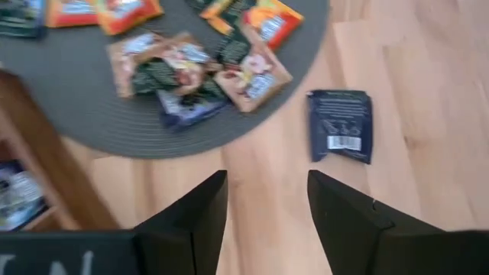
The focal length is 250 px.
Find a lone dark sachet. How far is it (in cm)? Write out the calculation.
Pixel: (341, 125)
Edge pixels: (309, 126), (372, 126)
Apparent span = 372 − 309 = 63 px
Actual span ≈ 6.1 cm
Distance from the camera = focal length × actual span ÷ apparent span = 250 × 6.1 ÷ 63 = 24.2 cm
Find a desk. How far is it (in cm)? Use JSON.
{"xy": [428, 91], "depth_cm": 25.4}
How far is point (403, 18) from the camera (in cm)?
26.5
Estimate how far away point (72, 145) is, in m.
0.253
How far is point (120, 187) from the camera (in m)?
0.247
